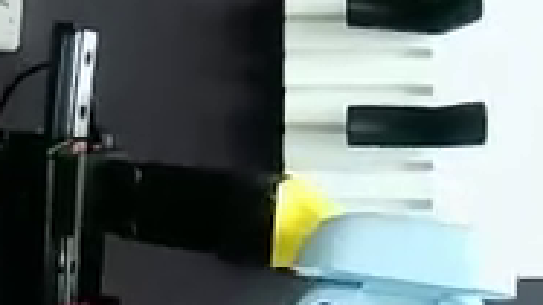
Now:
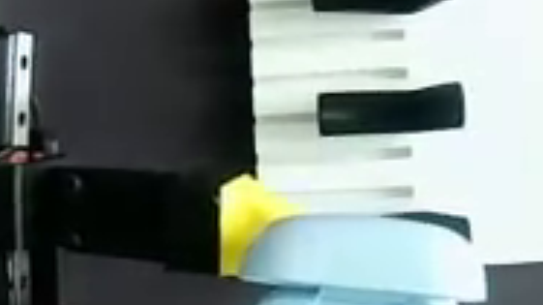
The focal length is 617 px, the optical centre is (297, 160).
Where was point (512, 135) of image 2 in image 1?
[530, 154]
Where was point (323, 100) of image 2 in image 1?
[352, 112]
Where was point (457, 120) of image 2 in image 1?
[479, 138]
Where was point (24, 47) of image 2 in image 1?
[89, 44]
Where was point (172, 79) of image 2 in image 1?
[205, 84]
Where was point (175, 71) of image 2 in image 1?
[208, 76]
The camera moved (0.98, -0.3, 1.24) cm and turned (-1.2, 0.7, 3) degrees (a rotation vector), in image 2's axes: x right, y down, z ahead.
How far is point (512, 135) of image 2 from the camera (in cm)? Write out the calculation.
In image 1: (530, 154)
Lens distortion: too large to triangulate
Depth by eye: about 29.8 cm
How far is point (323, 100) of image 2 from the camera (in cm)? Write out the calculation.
In image 1: (352, 112)
Lens distortion: small
Corrected for the turn = (352, 112) rotated by (1.2, -0.7, -3) degrees = (342, 96)
Disparity in x = 342 - 323 = 19 px
Pixels from centre = 342 - 297 = 45 px
Depth = (focal length * move right - pixels from centre * move ahead) / disparity = (617 * 0.98 - 45 * 1.24) / 19 = (604.66 - 55.8) / 19 = 548.86 / 19 = 28.9 cm
